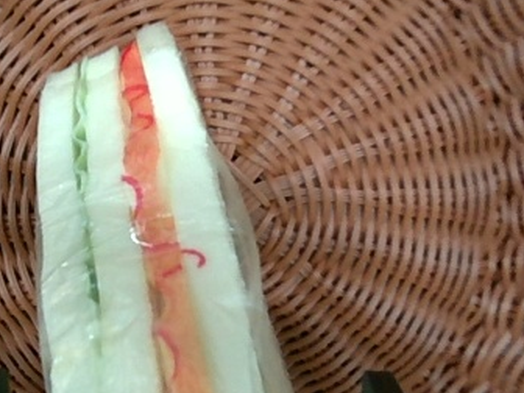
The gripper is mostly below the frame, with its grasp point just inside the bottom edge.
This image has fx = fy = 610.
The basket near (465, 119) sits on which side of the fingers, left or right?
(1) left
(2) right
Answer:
2
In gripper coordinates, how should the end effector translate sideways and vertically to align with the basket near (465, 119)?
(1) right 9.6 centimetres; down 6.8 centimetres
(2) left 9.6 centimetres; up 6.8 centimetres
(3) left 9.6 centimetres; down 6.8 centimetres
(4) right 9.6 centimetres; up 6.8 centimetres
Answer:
4
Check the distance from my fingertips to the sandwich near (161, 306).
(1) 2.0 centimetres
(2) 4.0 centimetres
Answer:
2
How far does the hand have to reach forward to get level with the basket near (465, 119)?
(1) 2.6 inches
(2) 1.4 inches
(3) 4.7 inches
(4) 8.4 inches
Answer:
1
